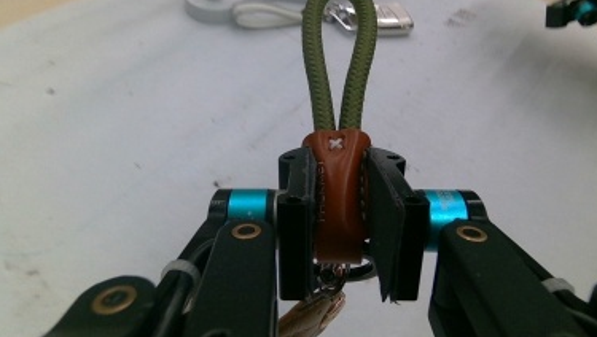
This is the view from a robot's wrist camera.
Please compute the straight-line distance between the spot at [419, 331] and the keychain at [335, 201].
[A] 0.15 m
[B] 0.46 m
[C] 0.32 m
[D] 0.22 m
A
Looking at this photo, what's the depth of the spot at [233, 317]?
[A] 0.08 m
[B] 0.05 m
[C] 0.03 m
B
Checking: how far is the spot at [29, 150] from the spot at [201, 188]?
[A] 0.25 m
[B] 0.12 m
B
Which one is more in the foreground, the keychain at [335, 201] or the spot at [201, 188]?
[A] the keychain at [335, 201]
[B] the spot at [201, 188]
A
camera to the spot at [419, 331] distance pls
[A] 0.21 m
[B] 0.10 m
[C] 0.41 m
A
